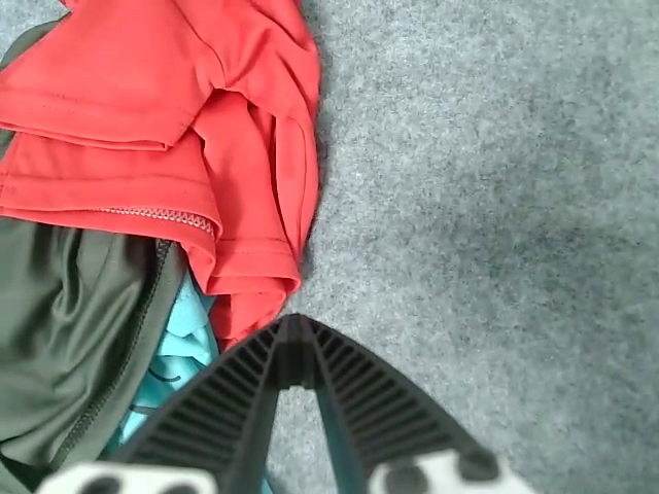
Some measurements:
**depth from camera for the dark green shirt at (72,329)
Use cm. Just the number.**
20.9

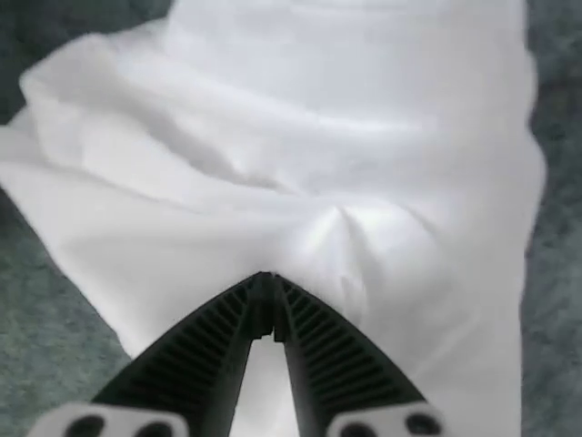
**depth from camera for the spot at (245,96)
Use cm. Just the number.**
10.0

